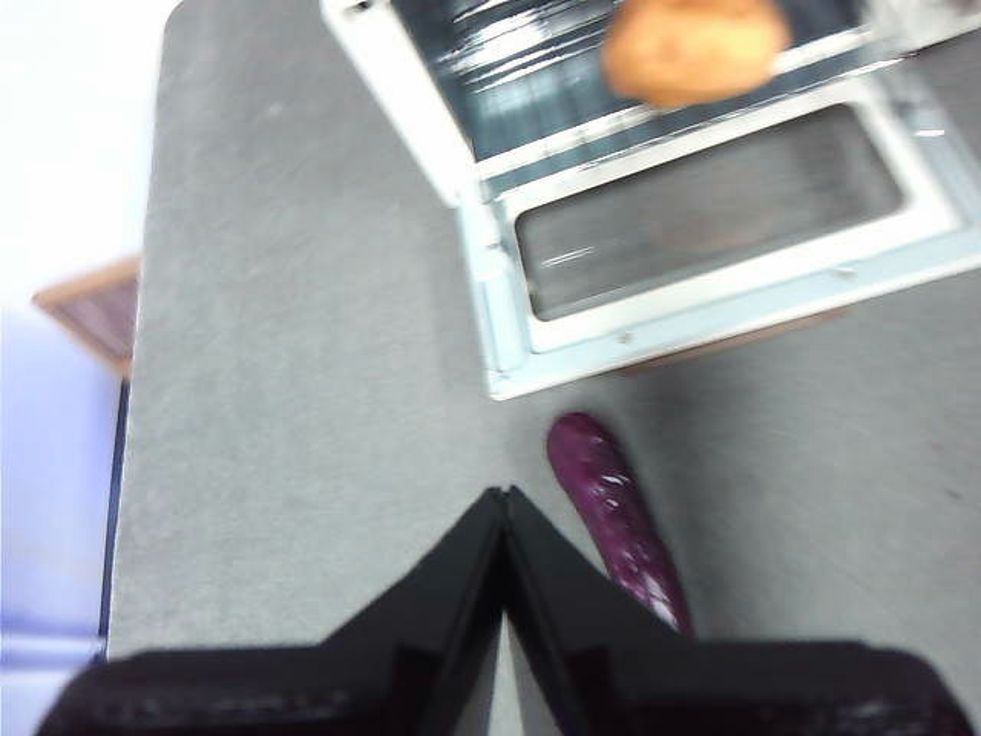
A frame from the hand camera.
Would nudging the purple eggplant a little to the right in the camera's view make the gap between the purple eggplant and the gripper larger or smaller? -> Larger
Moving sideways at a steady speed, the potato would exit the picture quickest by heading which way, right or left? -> Right
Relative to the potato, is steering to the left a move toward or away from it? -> Away from
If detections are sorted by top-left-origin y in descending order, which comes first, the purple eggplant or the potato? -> The purple eggplant
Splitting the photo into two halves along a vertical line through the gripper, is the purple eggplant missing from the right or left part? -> Left
